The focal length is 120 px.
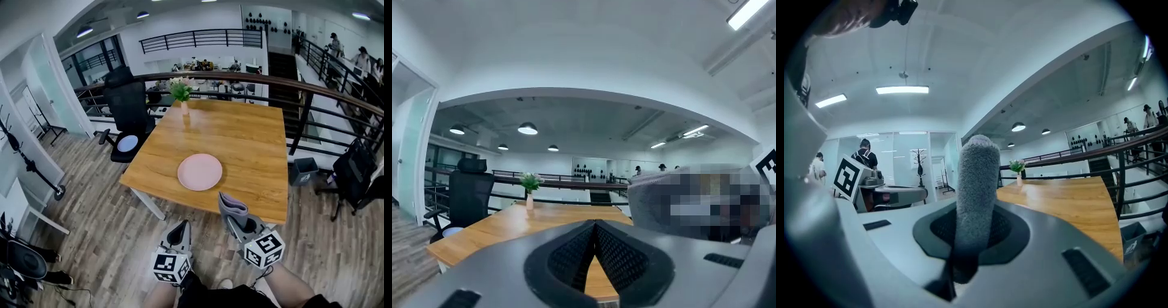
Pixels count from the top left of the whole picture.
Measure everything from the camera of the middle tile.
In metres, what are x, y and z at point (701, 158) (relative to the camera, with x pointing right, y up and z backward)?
(4.717, -0.158, -3.692)

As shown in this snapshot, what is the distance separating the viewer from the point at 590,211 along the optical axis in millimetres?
1022

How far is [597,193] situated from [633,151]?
9.088 feet

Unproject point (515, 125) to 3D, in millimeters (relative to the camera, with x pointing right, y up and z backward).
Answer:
(-2921, 1226, -4855)

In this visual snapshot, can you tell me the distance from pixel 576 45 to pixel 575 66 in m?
0.45

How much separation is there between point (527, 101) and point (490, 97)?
207.0 centimetres

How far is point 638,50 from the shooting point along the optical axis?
5.182 ft

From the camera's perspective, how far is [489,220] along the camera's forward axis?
1.939ft

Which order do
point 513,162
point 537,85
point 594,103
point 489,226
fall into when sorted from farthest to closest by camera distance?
point 513,162
point 594,103
point 537,85
point 489,226

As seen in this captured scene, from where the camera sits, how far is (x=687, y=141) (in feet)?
14.76

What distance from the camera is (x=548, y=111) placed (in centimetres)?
406.3

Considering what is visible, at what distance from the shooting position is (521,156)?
18.111 feet

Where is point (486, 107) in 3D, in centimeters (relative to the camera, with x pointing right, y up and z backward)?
(-346.0, 165.4, -360.2)

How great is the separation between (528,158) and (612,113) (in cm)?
426.8

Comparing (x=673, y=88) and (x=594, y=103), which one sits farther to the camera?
(x=594, y=103)

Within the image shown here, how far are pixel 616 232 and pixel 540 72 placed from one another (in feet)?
6.74

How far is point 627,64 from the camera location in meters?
1.58

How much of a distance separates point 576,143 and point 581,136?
0.35m

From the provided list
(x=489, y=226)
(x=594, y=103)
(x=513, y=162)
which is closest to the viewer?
(x=489, y=226)

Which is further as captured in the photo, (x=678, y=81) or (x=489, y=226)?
(x=678, y=81)

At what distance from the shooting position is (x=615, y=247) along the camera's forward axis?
0.240 ft

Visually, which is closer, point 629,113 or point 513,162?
point 629,113

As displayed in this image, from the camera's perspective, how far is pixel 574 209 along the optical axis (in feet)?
3.46
